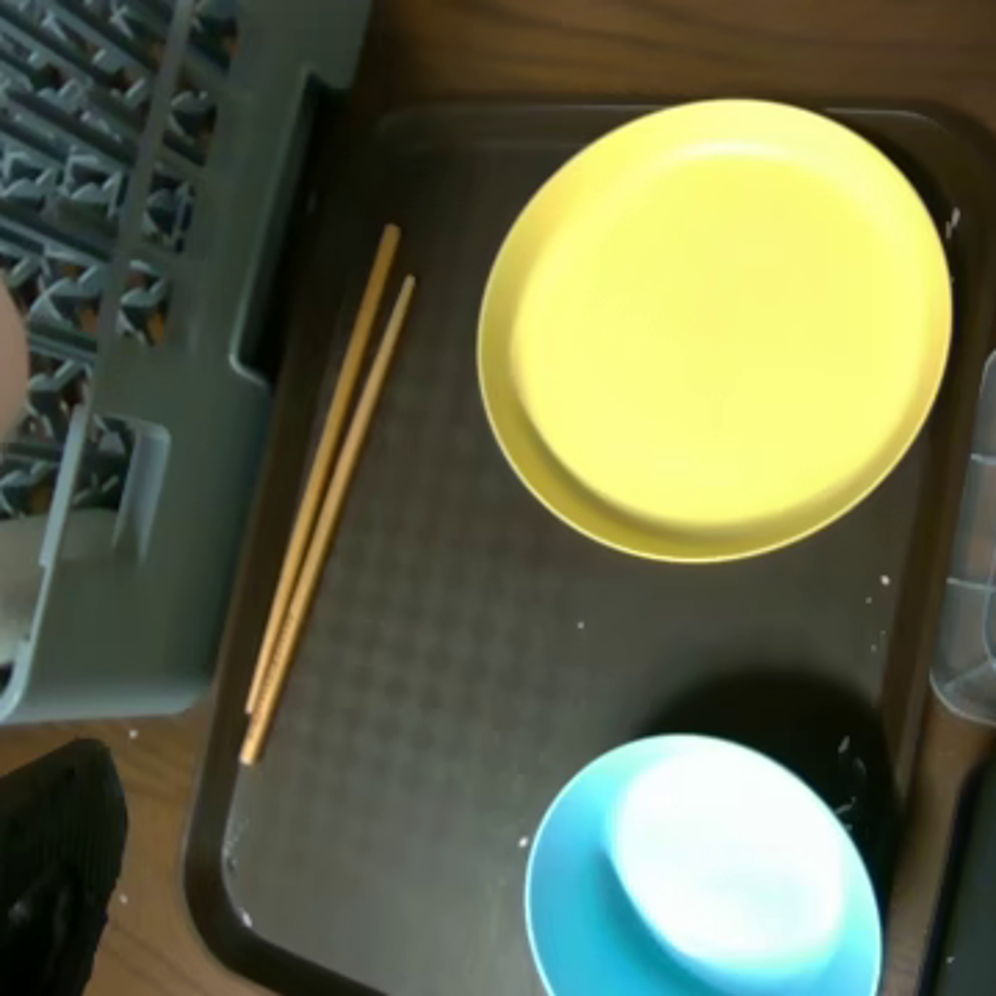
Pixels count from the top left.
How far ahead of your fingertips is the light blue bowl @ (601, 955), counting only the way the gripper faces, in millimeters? 163
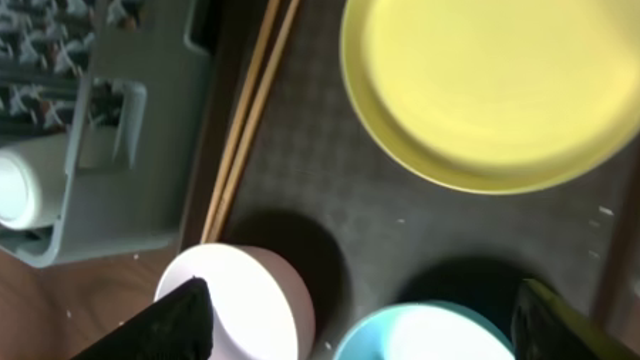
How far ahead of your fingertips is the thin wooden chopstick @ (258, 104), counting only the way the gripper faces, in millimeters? 256
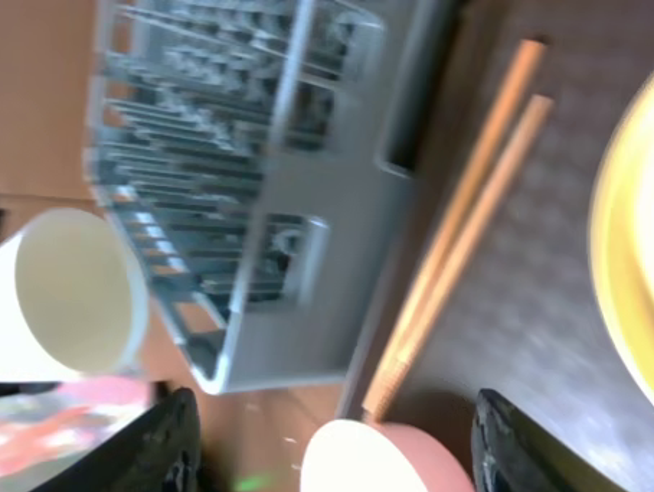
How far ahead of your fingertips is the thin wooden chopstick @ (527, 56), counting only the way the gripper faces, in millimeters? 178
